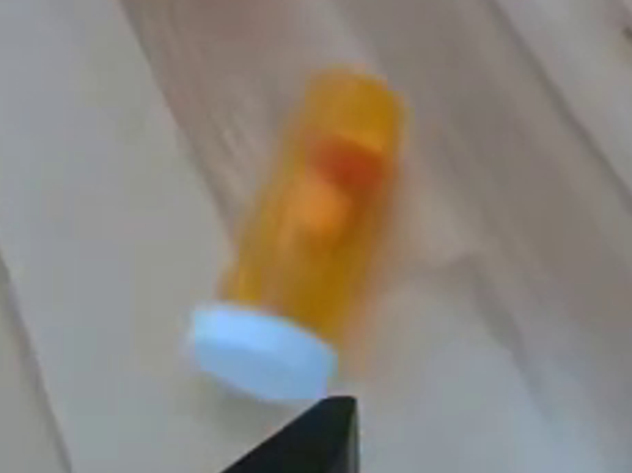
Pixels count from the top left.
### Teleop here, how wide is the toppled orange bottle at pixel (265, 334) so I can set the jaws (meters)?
Just about 0.023 meters.

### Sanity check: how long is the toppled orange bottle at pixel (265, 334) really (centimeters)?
About 6.6 centimeters, I think.

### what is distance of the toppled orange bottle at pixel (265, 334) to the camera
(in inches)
It's about 5.9 inches away.

